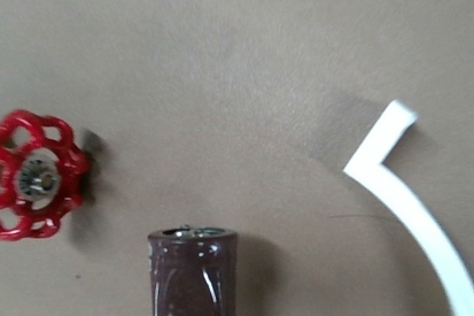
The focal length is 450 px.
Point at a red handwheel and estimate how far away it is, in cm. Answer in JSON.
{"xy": [30, 179], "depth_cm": 15.9}
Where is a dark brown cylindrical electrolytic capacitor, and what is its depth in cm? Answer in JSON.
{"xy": [193, 260], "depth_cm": 13.4}
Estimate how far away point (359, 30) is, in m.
0.153
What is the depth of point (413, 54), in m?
0.148
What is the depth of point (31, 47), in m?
0.198
